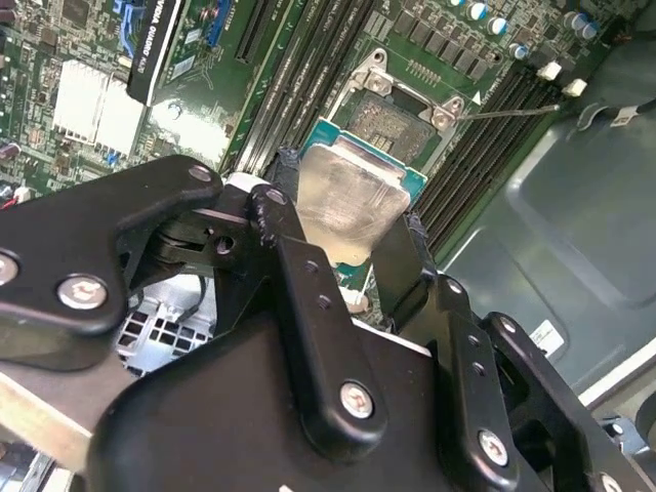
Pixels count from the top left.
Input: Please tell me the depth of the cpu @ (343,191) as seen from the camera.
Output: I'd say 14.3 cm.
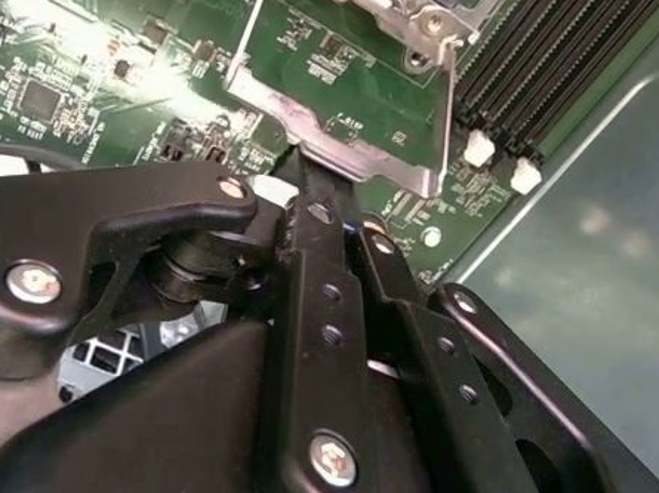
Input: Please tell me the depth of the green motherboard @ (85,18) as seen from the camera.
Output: I'd say 17.0 cm.
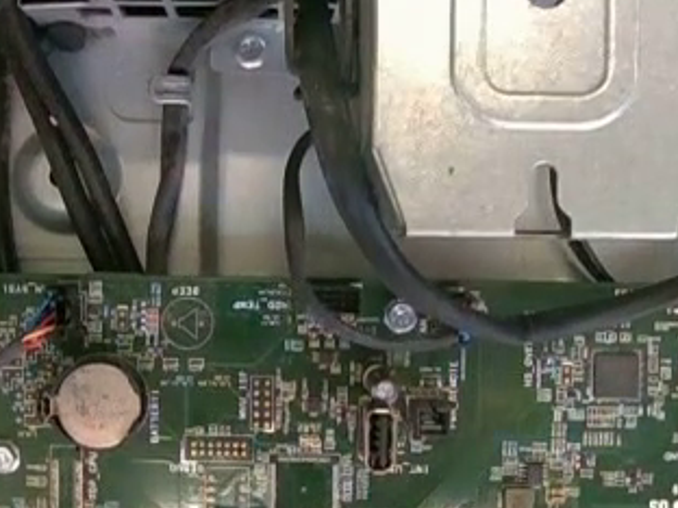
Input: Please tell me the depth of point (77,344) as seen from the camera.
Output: I'd say 20.2 cm.
